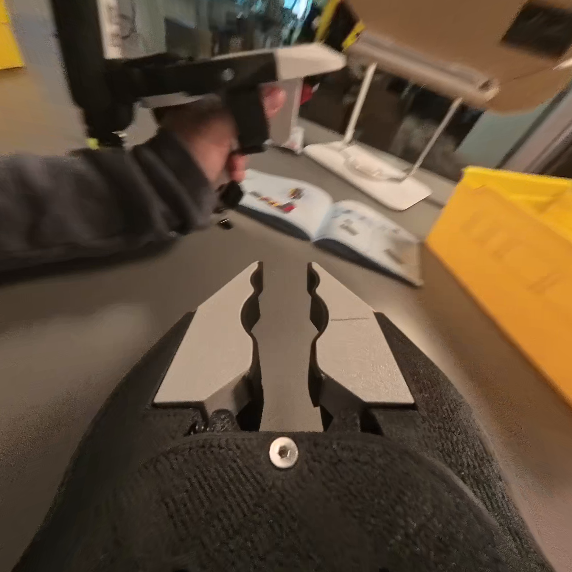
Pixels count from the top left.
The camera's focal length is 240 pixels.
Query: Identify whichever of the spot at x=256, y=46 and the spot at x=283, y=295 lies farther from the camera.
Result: The spot at x=256, y=46
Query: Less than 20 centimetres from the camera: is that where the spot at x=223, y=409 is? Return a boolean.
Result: True
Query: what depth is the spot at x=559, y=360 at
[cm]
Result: 21.6 centimetres
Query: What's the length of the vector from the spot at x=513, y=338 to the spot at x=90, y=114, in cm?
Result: 41.8 centimetres
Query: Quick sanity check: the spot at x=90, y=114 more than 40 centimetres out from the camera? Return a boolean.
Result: False
